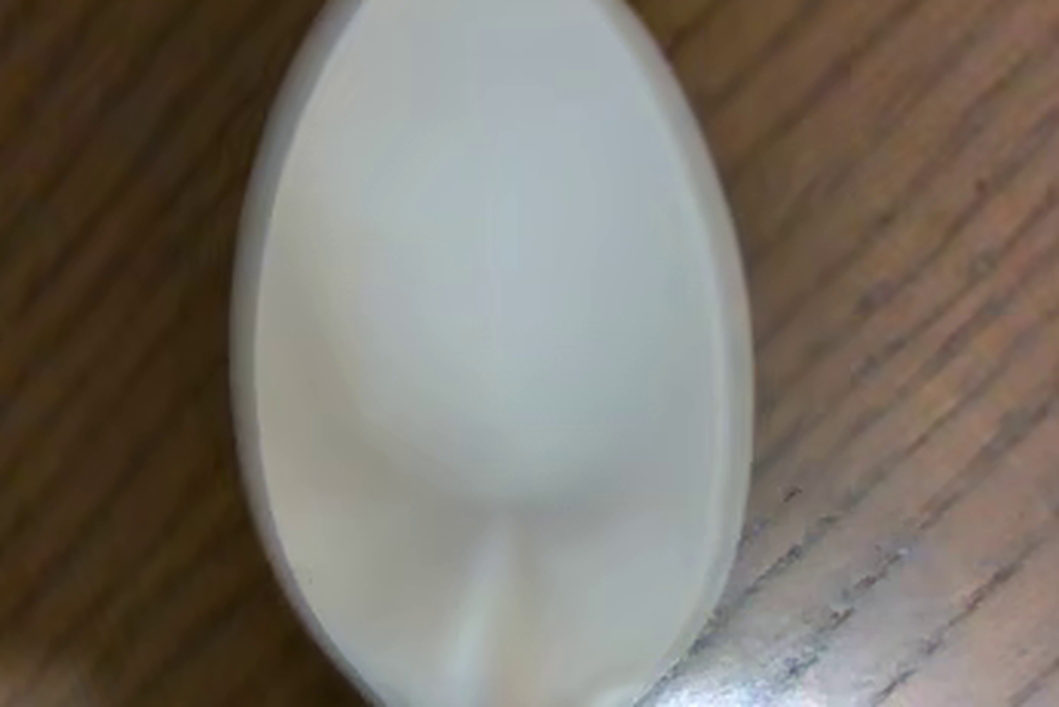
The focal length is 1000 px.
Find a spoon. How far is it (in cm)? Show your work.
Position in the image: (497, 335)
Edges: (246, 475), (745, 475)
Size in the image = 745 - 246 = 499 px
Physical size: about 4.2 cm
Distance from the camera = focal length * physical size / size in the image = 1000 * 4.2 / 499 = 8.4 cm
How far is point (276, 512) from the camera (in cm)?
8.3
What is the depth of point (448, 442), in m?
0.082
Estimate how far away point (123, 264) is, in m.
0.082
